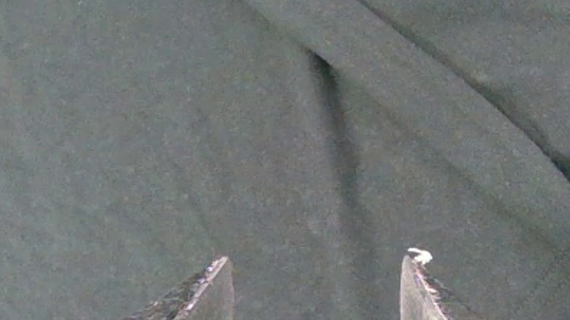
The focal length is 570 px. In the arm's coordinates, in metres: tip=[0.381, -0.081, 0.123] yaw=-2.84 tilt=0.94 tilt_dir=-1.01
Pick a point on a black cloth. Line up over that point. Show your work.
Black cloth: at (142, 69)
Going straight down, the gripper lands at: (405, 249)
Error right in the picture ≈ -0.142 m
Error up in the picture ≈ 0.092 m
Picture right, in the arm's axes = (cos(yaw), sin(yaw)) = (cos(-2.84), sin(-2.84)) = (-0.955, -0.297)
Picture up, in the arm's axes = (-sin(yaw), cos(yaw)) = (0.297, -0.955)
Move = error right * picture right + error up * picture up = -0.142 * (-0.955, -0.297) + 0.092 * (0.297, -0.955) = (0.163, -0.046) m
Goal = tip + move = (0.381, -0.081) + (0.163, -0.046) = (0.544, -0.127) m
Length of the move = sqrt(0.163^2 + (-0.046)^2) = 0.169 m
Lined up before the move (within 0.02 m)? 0.169 >= 0.02, so no
